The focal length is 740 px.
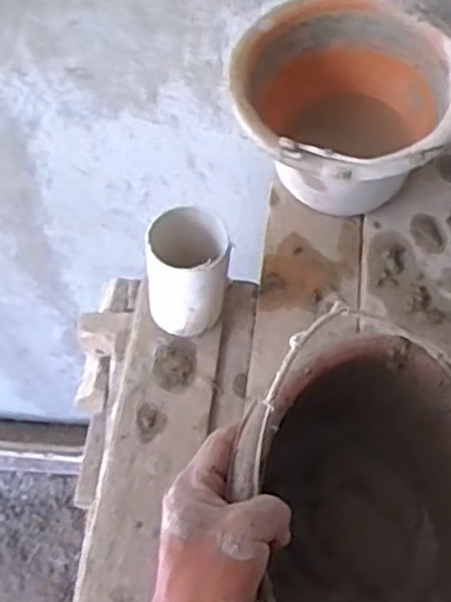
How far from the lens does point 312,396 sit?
57.5 centimetres

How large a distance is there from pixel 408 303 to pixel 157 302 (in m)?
0.29

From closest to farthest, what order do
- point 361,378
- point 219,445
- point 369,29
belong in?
point 219,445 < point 361,378 < point 369,29

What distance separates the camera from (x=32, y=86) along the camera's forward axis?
1.25 m

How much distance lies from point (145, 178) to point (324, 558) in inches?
38.84

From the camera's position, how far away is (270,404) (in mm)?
454

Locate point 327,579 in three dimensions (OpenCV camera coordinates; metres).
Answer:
(0.079, 0.213, 0.563)

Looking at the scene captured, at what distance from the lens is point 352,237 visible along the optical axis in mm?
881

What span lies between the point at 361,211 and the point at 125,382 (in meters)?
0.34

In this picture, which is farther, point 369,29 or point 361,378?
point 369,29

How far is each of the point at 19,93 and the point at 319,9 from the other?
2.052 feet

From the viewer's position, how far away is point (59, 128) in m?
1.34

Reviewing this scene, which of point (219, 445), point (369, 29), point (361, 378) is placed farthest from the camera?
point (369, 29)

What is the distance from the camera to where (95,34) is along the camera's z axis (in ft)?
3.67

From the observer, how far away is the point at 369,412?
0.59m

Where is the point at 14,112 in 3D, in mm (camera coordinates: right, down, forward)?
(-363, -328, 1322)

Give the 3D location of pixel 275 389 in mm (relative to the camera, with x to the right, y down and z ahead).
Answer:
(32, 55, 462)

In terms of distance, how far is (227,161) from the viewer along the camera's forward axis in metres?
1.35

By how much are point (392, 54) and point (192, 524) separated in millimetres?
658

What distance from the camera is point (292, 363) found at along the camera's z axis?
0.47 metres

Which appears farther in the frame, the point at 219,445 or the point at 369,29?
the point at 369,29

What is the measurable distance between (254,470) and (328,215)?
0.51 meters
